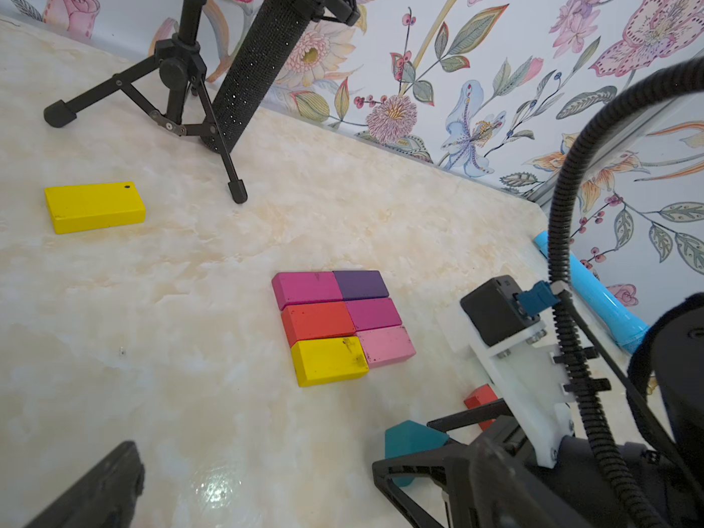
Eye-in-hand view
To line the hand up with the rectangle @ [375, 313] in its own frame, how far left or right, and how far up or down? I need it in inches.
Right by 2.5 in, down by 3.6 in

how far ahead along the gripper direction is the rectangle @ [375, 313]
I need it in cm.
20.5 cm

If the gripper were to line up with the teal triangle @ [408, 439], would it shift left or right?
Right

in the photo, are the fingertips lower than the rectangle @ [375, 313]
Yes

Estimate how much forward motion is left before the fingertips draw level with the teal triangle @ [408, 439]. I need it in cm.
10.0 cm

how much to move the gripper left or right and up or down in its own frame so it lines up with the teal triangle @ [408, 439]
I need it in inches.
Right by 2.8 in, down by 4.7 in

